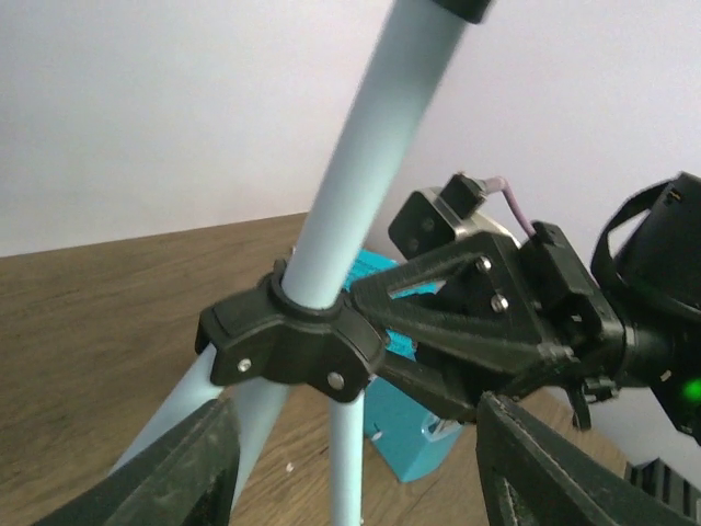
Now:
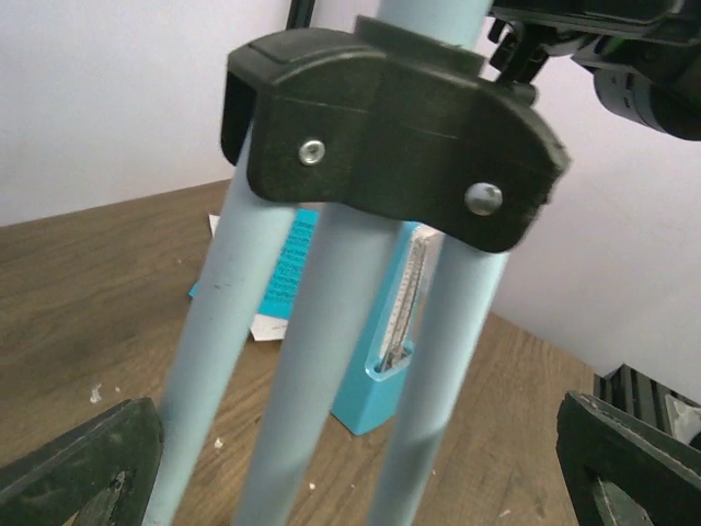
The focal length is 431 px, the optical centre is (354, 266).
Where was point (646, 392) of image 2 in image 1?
[677, 490]
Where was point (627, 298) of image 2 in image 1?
hidden
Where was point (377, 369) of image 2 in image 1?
[431, 430]
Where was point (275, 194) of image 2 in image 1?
moved
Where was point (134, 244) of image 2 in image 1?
[230, 269]
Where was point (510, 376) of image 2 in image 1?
hidden
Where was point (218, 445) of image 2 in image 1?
[289, 469]
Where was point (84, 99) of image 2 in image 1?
[215, 142]
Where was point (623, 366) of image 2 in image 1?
[658, 460]
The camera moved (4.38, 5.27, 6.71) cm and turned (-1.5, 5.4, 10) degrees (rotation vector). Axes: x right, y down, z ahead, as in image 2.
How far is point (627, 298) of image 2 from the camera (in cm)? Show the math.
Match in image 1: hidden, so can't triangulate
Depth by eye ≈ 63.9 cm
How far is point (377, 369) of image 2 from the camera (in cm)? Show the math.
Match in image 1: (431, 430)
Lens distortion: small
Corrected for the turn = (431, 430) rotated by (1.5, -5.4, -10) degrees = (415, 403)
Shift in x = 415 − 377 = 38 px
Pixels from centre = 415 − 354 = 61 px
Depth = (focal length × move right − pixels from centre × move ahead) / shift = (431 × 4.38 − 61 × 6.71) / 38 = (1887.78 − 409.31) / 38 = 1478.47 / 38 = 38.9 cm
